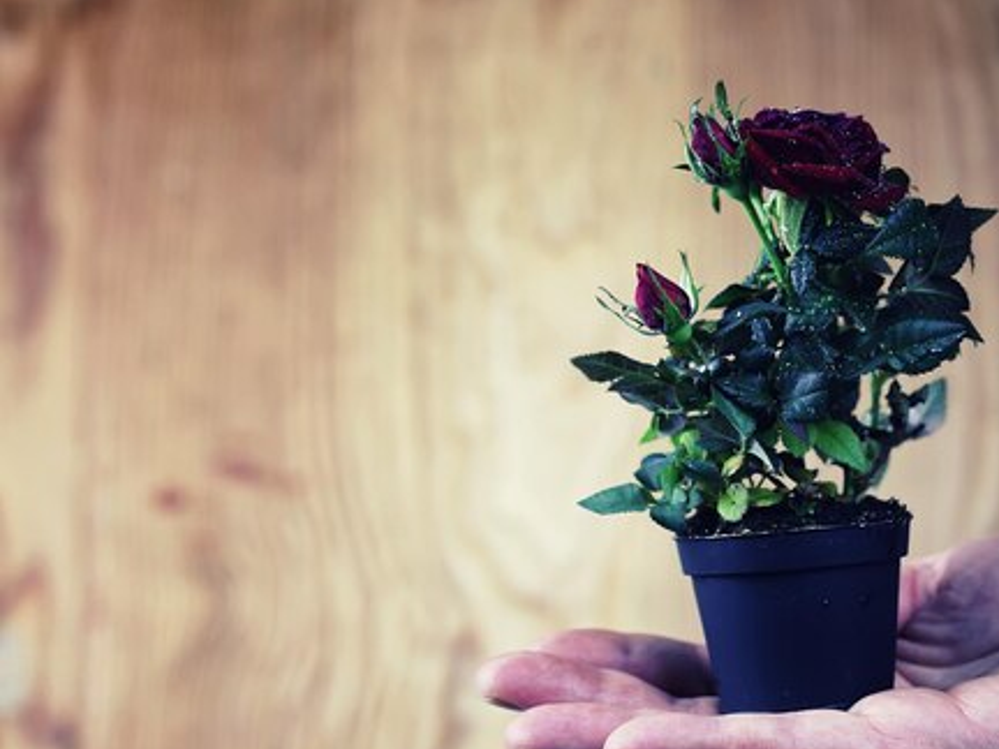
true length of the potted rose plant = 14.6 cm
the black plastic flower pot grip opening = 4.8 cm
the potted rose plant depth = 53.6 cm
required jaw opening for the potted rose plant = 9.1 cm
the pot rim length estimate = 5.5 cm
